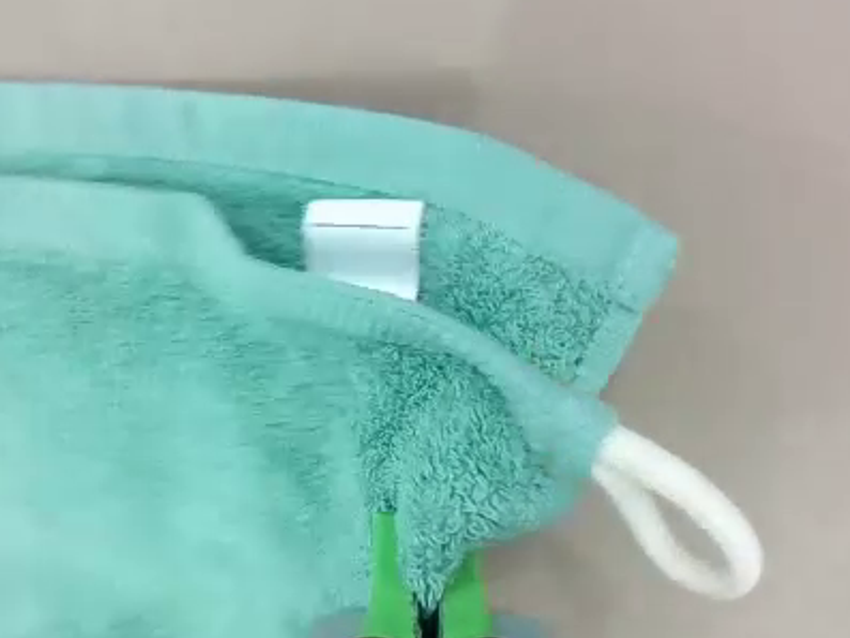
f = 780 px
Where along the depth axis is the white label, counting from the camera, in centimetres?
About 15.9 cm.

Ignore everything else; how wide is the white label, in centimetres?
Something like 2.4 cm.

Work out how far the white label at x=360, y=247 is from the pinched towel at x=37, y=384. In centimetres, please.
Straight line: 8.7 cm.

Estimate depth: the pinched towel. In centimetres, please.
About 17.4 cm.

